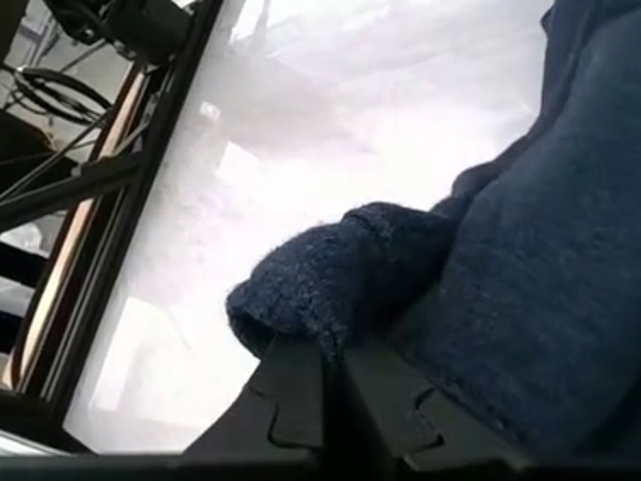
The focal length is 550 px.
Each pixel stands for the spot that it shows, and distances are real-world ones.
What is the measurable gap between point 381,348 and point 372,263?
28mm

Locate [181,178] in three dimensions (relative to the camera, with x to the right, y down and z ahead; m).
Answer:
(-0.117, -0.052, 0.454)

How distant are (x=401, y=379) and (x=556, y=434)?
0.060 m

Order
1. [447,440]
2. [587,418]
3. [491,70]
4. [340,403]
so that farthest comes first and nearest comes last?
[491,70] → [587,418] → [340,403] → [447,440]

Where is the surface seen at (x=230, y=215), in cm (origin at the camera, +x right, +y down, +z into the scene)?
(-6.5, -1.8, 39.5)

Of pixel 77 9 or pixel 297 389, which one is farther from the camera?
pixel 77 9

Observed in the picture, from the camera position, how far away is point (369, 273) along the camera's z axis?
0.112m

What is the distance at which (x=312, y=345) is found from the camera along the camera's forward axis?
3.51 inches

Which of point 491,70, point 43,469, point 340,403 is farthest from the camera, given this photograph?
point 491,70

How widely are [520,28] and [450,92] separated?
0.045m

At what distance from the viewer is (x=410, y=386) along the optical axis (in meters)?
0.075

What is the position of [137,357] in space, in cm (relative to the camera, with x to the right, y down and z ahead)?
(-13.8, 8.8, 40.2)

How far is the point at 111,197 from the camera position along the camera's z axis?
484 millimetres

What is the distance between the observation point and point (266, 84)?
1.410 feet

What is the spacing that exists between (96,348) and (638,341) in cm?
41.4

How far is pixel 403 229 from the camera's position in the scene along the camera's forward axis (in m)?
0.124

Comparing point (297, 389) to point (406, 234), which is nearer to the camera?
point (297, 389)

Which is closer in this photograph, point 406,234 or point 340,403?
point 340,403

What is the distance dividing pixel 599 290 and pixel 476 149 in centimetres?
16.2

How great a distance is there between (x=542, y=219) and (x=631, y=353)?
0.114ft

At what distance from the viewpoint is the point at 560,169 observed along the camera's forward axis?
13.8 centimetres

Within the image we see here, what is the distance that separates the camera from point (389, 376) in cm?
7.8

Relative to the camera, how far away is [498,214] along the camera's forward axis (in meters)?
0.134
